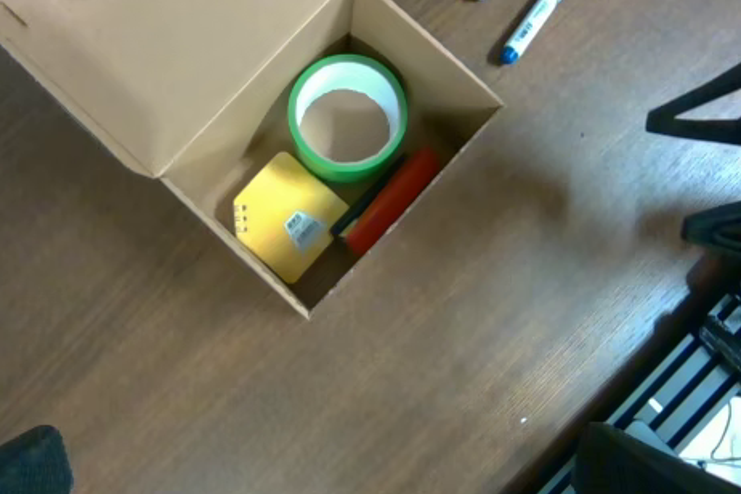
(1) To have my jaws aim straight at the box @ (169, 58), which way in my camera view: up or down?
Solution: up
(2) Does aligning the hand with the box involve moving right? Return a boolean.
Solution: false
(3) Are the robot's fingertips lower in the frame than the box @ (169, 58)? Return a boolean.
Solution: true
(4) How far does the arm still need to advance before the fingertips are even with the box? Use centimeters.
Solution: 29.1
